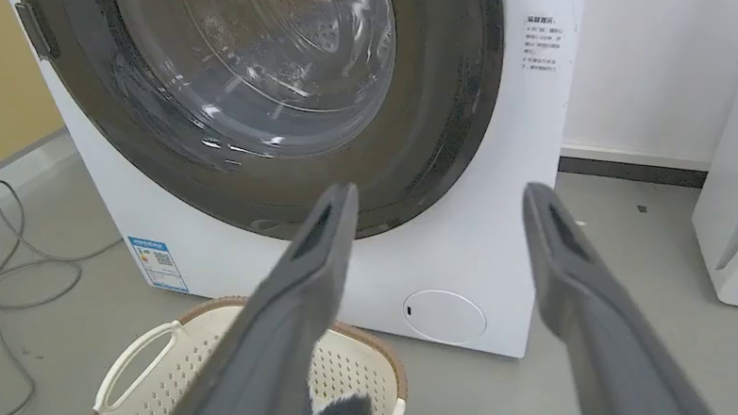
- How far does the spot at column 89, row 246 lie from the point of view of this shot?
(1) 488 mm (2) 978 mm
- 2
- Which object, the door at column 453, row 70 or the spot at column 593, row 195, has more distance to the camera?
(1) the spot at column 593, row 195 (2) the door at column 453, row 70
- 1
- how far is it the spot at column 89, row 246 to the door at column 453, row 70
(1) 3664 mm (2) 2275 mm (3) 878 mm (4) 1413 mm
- 3
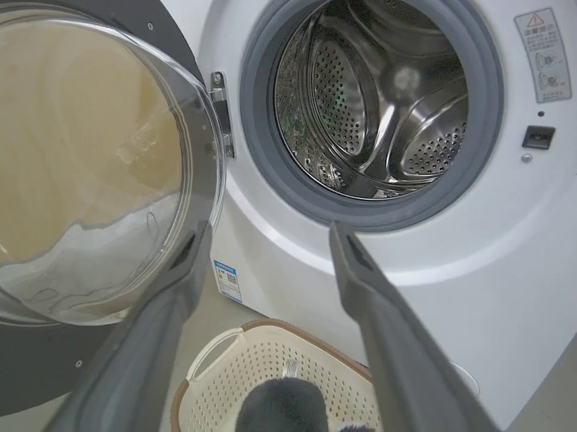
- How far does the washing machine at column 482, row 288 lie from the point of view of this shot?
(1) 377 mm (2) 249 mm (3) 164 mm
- 1
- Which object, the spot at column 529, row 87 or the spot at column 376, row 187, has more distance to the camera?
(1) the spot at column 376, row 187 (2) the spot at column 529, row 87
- 1
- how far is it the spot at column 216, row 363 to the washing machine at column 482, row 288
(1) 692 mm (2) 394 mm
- 2
